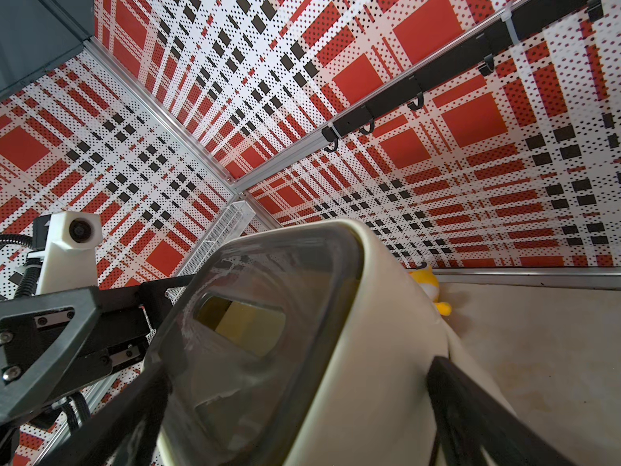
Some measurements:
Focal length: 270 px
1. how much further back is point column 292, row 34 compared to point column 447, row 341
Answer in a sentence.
Subtracting the depth of point column 447, row 341 from that of point column 292, row 34 gives 11.4 inches.
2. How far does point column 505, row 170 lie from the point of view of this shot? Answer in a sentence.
Point column 505, row 170 has a depth from the camera of 18.4 inches.
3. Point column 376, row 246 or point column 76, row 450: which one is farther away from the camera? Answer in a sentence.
Of point column 376, row 246 and point column 76, row 450, the camera is farther from point column 376, row 246.
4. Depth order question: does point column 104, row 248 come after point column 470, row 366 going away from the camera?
yes
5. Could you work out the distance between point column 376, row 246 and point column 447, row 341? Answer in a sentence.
Between point column 376, row 246 and point column 447, row 341, the distance is 2.0 inches.
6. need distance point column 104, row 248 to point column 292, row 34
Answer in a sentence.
The direct distance between point column 104, row 248 and point column 292, row 34 works out to 24.2 inches.
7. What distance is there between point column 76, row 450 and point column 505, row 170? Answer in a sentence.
Taking depth into account, point column 76, row 450 and point column 505, row 170 are 22.7 inches apart.
